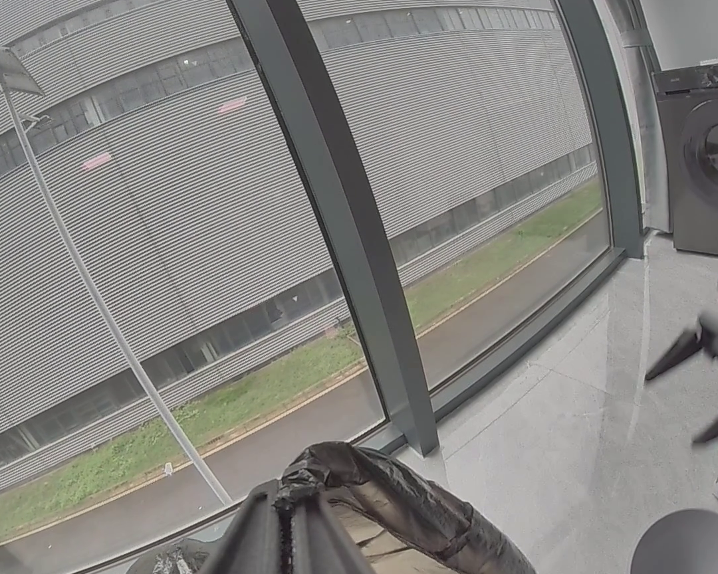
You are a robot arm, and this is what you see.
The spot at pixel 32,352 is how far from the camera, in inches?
19.9 in

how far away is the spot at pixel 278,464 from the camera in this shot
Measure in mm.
856 mm

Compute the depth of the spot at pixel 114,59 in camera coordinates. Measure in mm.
515 mm

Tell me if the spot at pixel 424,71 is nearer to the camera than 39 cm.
No

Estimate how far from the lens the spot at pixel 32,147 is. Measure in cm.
45.8 cm

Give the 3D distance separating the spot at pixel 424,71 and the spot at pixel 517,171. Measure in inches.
18.7 in

